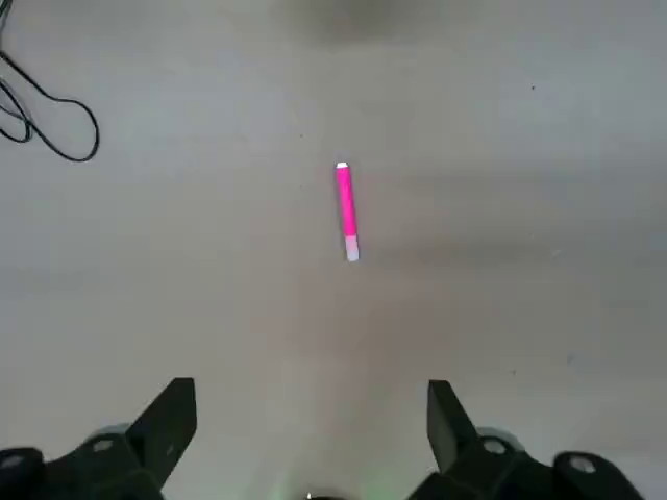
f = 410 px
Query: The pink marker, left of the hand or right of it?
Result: Right.
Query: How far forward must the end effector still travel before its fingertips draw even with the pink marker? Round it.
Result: About 0.39 m.
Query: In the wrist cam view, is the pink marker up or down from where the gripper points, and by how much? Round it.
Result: Up: 0.06 m.
